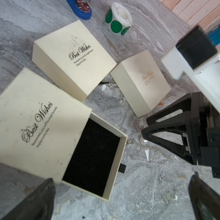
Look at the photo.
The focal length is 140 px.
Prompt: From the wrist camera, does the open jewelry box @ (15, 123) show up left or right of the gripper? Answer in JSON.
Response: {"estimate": "left"}

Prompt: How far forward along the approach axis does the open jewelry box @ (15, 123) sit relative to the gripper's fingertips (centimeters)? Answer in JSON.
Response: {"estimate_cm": 3.4}

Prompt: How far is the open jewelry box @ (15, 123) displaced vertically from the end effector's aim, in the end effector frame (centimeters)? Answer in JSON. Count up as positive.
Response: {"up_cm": 2.3}

